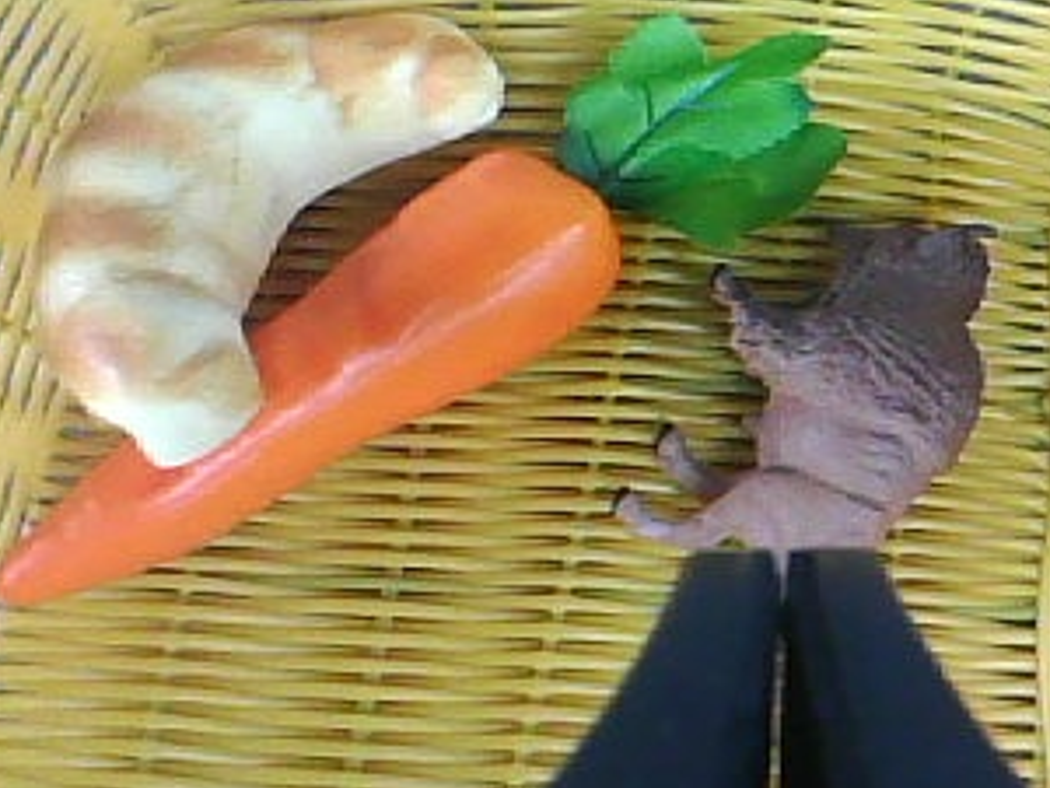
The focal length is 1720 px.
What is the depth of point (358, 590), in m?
0.361
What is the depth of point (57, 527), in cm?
34.6
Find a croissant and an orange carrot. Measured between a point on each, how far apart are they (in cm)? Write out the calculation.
Croissant: pixel (180, 183), depth ≈ 34.1 cm
Orange carrot: pixel (498, 260), depth ≈ 35.1 cm
Offset across the image ≈ 6.3 cm
Depth offset = 35.1 − 34.1 = 1.0 cm
Straight-line distance = √(offset across the image² + depth offset²) = √(6.3² + 1.0²) = 6.4 cm
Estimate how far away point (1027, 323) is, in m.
0.390
